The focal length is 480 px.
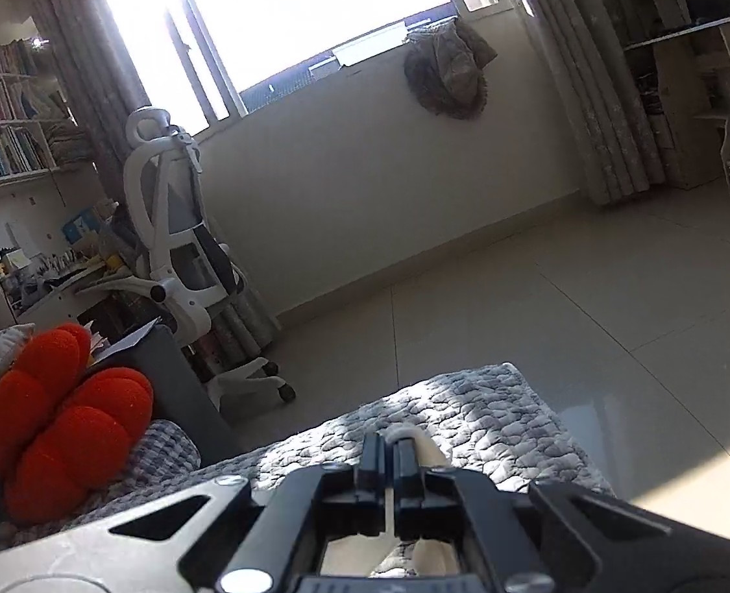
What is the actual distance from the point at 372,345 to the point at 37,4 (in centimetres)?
247.2

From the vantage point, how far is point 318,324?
234.8cm

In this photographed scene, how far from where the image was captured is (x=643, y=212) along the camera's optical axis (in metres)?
1.839

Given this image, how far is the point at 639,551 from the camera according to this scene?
0.184 feet

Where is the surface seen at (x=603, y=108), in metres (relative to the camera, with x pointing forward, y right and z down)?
(1.859, 1.054, -0.861)

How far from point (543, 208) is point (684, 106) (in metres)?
0.895

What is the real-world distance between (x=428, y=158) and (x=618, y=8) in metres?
1.293

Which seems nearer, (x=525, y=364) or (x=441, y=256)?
(x=525, y=364)

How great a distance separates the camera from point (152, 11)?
2055mm

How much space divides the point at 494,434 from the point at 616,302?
1105mm

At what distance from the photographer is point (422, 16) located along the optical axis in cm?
209.0

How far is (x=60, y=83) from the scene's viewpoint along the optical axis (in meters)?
1.917

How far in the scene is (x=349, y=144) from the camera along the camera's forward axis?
2.250m

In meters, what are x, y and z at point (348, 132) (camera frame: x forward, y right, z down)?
(2.234, -0.083, -0.792)

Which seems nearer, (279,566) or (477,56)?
(279,566)

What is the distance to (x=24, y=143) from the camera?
165.1 cm

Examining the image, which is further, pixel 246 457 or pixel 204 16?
pixel 204 16
